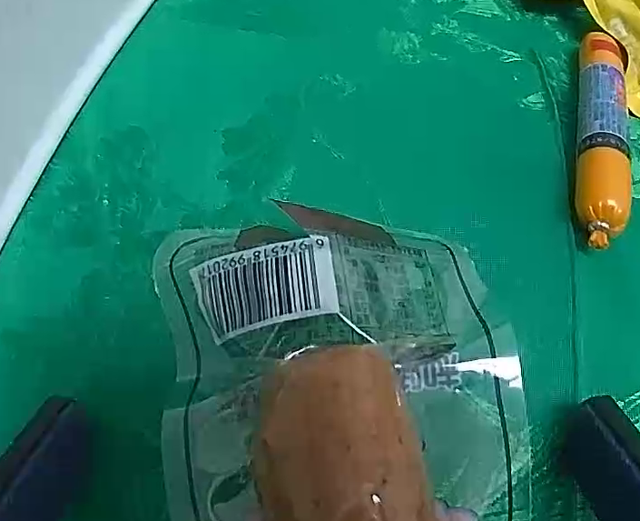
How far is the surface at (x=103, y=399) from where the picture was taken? 11.7 cm
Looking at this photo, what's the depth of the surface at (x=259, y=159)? 15.7 cm
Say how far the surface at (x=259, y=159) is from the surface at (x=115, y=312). 5.9 cm
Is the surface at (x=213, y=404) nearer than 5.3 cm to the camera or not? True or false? false
